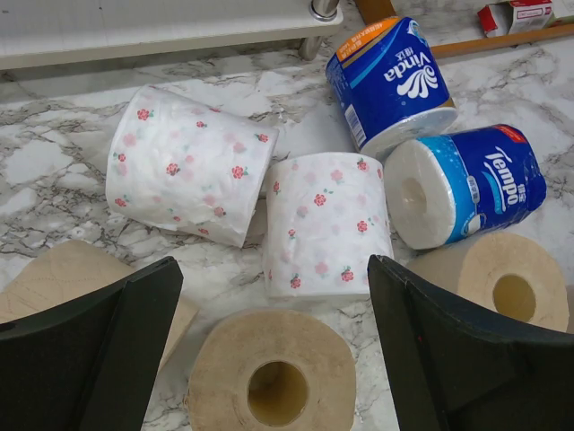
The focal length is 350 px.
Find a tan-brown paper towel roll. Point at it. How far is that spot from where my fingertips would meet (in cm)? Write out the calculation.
Where the fingertips would meet: pixel (273, 264), depth ≈ 14.9 cm
Tan-brown paper towel roll: pixel (273, 370), depth ≈ 26.7 cm
Forward = object depth − fingertip depth = 26.7 − 14.9 = 11.8 cm
Right of the fingertips ≈ -0.5 cm
Down from the fingertips ≈ 9.6 cm
Straight-line distance = √(forward² + right² + down²) = √(11.8² + (-0.5)² + 9.6²) = 15.2 cm
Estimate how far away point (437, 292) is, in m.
0.101
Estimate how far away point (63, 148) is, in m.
0.341
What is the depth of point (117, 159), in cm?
25.8
